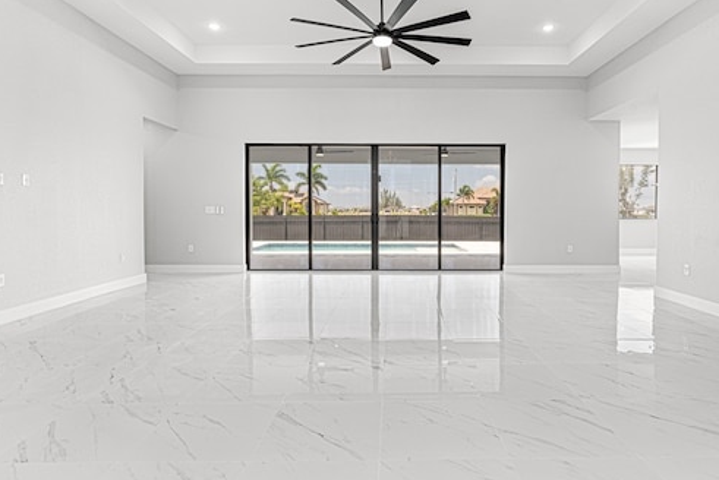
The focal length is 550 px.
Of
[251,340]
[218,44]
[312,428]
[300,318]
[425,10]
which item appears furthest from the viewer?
[218,44]

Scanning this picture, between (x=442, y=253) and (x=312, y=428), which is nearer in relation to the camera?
(x=312, y=428)

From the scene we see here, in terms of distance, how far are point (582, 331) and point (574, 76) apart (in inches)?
234

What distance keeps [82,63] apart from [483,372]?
5.96m

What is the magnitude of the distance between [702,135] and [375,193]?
536 centimetres

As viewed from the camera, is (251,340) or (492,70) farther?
(492,70)

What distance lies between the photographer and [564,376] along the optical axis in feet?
11.3

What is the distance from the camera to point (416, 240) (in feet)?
32.6

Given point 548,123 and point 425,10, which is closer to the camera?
point 425,10

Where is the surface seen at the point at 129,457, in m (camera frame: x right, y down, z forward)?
(-0.98, 0.93, 2.44)

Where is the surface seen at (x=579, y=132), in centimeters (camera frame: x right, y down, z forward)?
(386, -189, 937)

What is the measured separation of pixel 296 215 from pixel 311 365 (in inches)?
251

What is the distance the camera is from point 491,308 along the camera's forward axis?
19.8 feet

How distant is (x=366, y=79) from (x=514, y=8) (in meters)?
3.22

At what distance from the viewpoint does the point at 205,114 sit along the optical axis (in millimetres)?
9655

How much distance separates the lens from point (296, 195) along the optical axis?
392 inches

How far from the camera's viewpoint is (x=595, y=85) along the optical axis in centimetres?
884

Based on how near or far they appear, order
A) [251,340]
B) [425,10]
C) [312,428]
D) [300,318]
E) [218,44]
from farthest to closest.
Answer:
[218,44] > [425,10] > [300,318] > [251,340] > [312,428]

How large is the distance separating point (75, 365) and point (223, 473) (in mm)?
2168

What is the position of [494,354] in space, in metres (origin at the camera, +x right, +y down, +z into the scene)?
(1.00, 0.85, 4.02)

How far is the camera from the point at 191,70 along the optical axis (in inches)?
362

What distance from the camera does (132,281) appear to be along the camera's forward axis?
26.2 feet

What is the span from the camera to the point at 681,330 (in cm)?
480
